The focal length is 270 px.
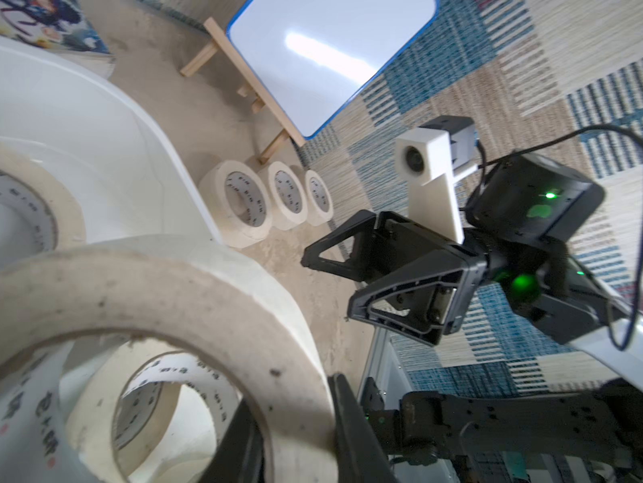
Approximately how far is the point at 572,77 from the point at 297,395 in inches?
27.18

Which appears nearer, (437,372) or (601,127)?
(601,127)

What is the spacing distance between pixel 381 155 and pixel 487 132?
0.215 meters

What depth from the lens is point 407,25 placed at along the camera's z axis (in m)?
0.443

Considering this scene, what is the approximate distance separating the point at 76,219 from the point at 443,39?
66.9 centimetres

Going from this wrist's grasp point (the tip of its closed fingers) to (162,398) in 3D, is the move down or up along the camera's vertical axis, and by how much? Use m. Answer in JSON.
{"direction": "down", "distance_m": 0.065}

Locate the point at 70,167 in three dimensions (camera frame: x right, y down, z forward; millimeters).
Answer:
(-221, -61, 220)

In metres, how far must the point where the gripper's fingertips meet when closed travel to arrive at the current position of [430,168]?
0.166

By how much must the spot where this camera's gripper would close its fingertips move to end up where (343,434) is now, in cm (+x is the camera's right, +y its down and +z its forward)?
(1.2, -0.3, -2.7)

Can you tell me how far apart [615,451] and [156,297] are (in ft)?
1.776

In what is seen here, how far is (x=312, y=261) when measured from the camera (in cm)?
23.8

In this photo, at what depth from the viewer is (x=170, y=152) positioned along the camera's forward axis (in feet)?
0.726

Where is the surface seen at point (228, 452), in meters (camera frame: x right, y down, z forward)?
(-0.022, 0.045, 0.061)

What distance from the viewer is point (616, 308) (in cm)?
26.0

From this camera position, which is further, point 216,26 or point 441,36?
point 441,36

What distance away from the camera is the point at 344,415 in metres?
0.074

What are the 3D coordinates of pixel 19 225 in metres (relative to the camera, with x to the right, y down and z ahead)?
(-0.225, -0.011, 0.184)

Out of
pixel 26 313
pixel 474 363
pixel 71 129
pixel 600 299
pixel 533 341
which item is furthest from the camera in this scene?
pixel 474 363

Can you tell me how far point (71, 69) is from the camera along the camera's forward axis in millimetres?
164

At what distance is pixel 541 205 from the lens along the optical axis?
0.749ft

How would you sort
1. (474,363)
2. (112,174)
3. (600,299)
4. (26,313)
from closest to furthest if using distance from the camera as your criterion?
(26,313) < (112,174) < (600,299) < (474,363)

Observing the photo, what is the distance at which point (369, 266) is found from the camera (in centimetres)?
26.9

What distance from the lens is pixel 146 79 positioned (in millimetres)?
328

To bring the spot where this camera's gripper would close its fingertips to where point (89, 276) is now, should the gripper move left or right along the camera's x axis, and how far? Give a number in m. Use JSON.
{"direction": "left", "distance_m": 0.044}

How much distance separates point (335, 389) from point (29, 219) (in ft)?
0.825

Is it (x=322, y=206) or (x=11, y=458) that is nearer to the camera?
(x=11, y=458)

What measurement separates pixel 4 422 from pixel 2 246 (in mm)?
175
